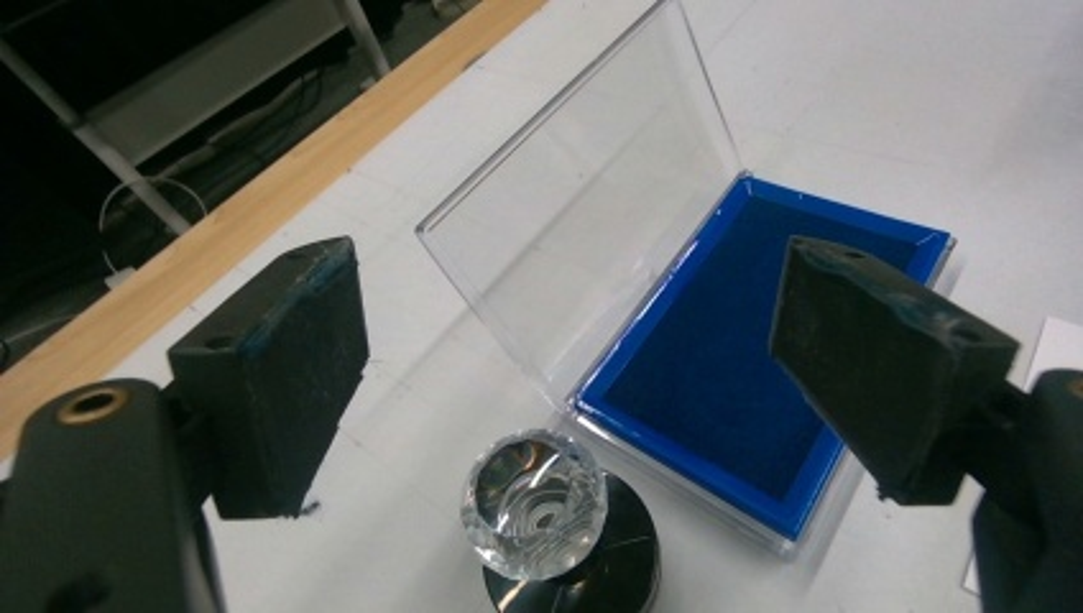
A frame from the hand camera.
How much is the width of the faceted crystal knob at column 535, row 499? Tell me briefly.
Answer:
Width-wise, the faceted crystal knob at column 535, row 499 comes in at 3.3 cm.
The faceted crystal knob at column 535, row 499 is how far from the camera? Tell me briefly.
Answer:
The depth of the faceted crystal knob at column 535, row 499 is 12.5 cm.
